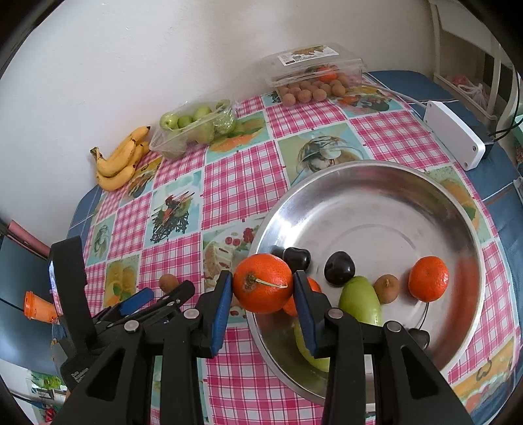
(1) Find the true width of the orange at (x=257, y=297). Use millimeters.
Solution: 34 mm wide.
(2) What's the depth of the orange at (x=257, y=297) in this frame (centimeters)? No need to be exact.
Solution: It's 10 cm away.
